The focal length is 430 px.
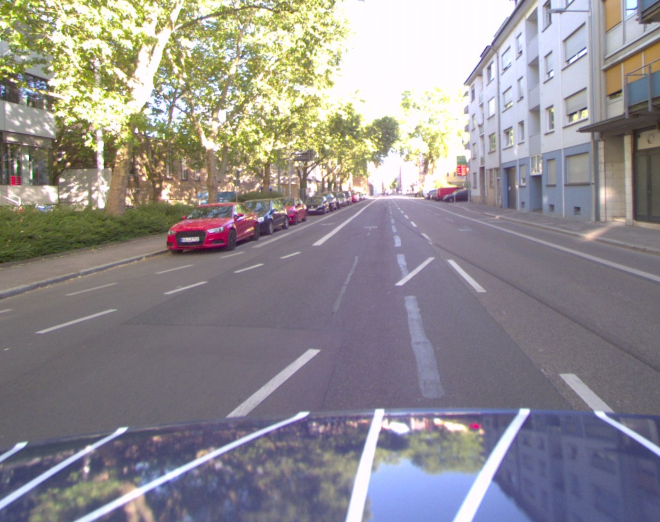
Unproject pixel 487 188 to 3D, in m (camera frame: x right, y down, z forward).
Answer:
(13.86, -6.33, 35.39)

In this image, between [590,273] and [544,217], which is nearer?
[590,273]

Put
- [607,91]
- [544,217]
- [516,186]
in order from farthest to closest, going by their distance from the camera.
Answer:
[516,186]
[544,217]
[607,91]

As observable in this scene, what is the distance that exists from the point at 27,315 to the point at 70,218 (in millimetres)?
8614

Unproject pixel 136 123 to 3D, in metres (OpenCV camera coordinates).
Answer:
(-5.96, -4.36, 13.70)

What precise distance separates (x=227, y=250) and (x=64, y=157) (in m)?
32.8

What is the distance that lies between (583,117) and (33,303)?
1984 centimetres

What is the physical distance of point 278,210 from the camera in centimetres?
1900

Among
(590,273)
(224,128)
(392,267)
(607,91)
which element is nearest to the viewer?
(590,273)

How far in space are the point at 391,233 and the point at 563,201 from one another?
31.7ft

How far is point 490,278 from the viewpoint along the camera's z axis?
7.98 m

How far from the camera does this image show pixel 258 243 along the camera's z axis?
15651 millimetres

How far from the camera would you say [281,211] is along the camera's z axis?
1946 cm

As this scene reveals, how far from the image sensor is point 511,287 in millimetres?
7138

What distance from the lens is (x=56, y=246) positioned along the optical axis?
1239cm

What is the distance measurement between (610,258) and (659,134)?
6.06 metres

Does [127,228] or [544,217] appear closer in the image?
[127,228]

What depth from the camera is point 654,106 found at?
32.9 ft

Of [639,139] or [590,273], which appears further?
[639,139]

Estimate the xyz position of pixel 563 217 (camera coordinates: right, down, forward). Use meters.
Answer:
(11.55, -2.12, 19.78)

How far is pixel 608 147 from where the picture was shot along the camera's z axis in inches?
593

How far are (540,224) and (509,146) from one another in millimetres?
13832

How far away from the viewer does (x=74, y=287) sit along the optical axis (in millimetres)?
9734
